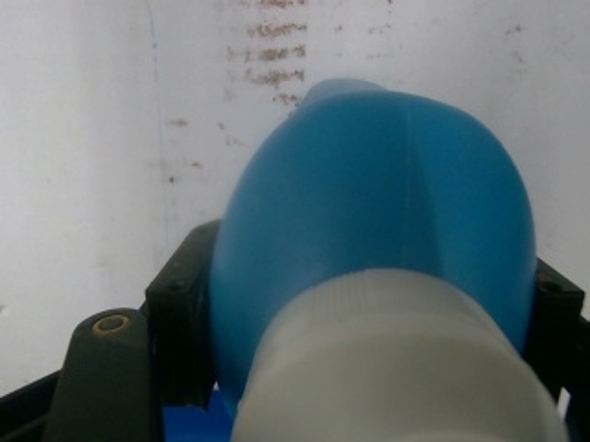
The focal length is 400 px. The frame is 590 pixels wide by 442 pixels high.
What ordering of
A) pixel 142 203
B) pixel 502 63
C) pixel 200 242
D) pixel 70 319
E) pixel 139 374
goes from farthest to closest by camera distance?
1. pixel 70 319
2. pixel 142 203
3. pixel 502 63
4. pixel 200 242
5. pixel 139 374

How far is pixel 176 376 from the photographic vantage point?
0.257 ft

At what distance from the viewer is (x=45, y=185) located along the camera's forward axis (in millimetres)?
229

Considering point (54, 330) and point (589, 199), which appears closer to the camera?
point (589, 199)

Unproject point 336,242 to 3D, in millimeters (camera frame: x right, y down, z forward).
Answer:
(7, 3, 65)

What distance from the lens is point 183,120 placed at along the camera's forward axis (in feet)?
0.702

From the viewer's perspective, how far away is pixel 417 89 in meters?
0.204

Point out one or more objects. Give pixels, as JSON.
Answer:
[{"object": "blue shoulder", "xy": [373, 212]}, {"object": "white cap", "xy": [401, 360]}]

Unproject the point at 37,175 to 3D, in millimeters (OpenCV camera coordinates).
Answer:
(-145, -25, 227)

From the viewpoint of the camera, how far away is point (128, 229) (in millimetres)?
234

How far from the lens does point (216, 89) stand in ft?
0.684

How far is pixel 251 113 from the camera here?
0.693ft

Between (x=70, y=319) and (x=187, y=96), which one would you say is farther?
(x=70, y=319)

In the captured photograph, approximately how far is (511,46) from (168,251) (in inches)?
8.44

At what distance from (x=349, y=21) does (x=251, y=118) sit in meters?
0.069

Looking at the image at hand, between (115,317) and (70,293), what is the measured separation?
0.677 feet

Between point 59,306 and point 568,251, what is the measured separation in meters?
0.310

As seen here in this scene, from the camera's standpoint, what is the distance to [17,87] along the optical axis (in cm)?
21.3
